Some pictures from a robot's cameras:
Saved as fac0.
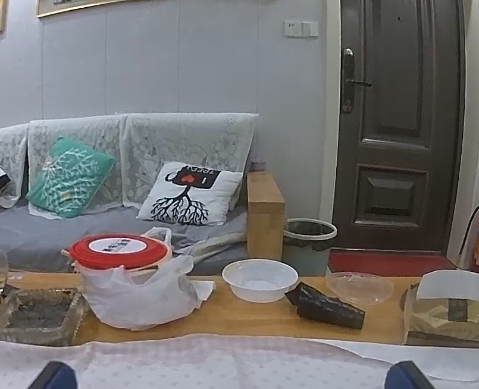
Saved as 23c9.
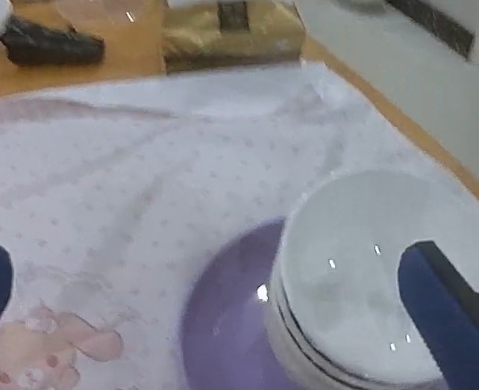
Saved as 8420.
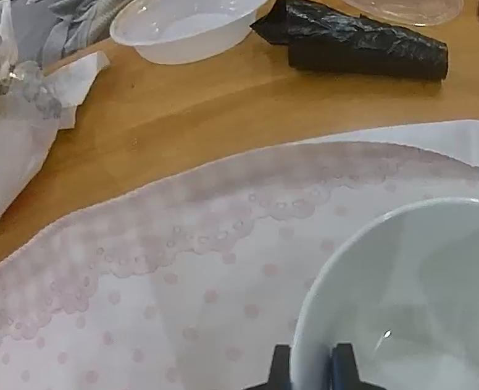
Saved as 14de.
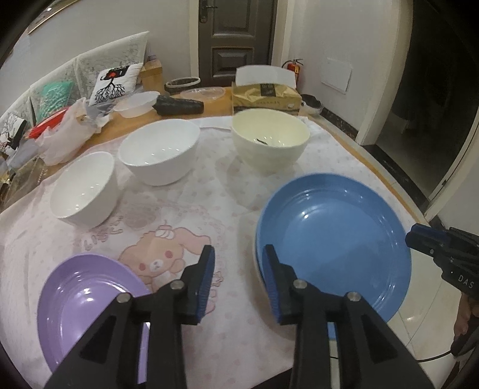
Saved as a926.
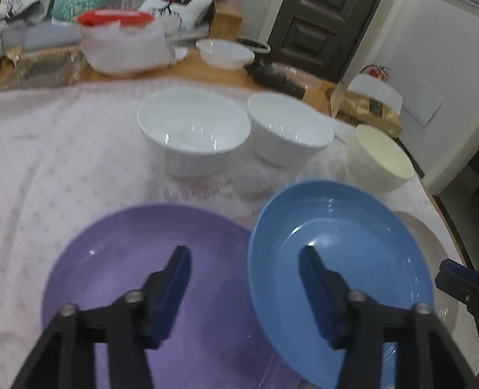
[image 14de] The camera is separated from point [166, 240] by 20 centimetres.
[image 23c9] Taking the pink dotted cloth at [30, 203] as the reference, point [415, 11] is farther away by 131 centimetres.
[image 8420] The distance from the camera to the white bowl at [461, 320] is 13 centimetres.
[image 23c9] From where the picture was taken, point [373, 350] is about 23 centimetres away.
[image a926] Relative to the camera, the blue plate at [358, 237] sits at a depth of 22 centimetres.
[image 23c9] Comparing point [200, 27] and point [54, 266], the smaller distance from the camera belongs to point [54, 266].
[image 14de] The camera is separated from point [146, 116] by 41 centimetres.
